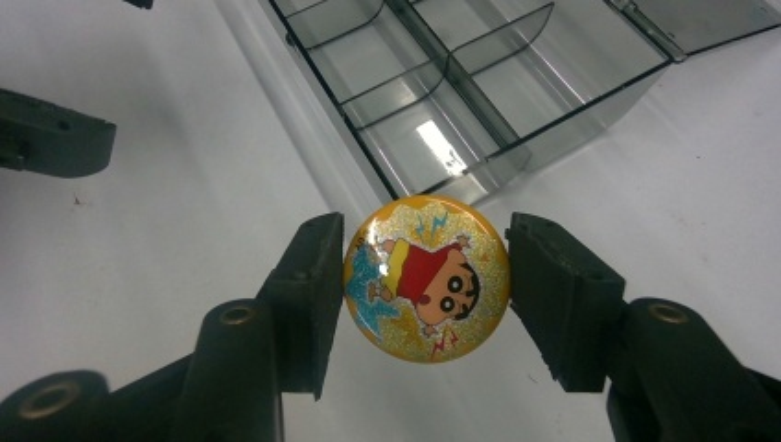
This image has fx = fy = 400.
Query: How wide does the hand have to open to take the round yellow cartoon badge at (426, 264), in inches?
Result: Roughly 1.4 in.
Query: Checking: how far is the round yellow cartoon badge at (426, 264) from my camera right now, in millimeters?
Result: 87 mm.
